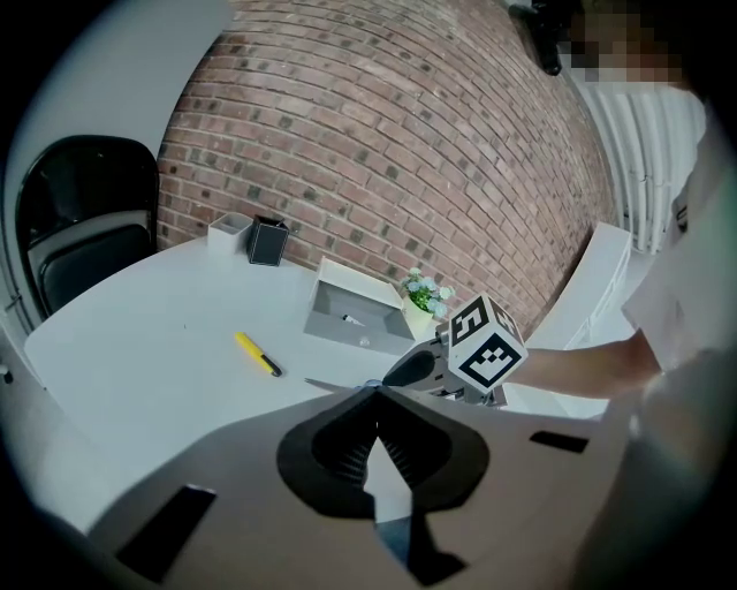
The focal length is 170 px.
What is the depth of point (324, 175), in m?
0.456
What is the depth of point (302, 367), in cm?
25.3
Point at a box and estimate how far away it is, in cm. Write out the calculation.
Position in the image: (354, 308)
Edge pixels: (312, 294), (404, 320)
Apparent size = sqrt((404 - 312)**2 + (320 - 294)**2) = 96 px
Real size ~ 24.7 cm
Depth = focal length * real size / apparent size = 170 * 24.7 / 96 = 43.7 cm
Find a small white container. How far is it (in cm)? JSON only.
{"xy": [226, 232], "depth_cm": 39.9}
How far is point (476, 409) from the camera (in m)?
0.068
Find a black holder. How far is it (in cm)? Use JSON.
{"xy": [267, 236], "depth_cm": 40.8}
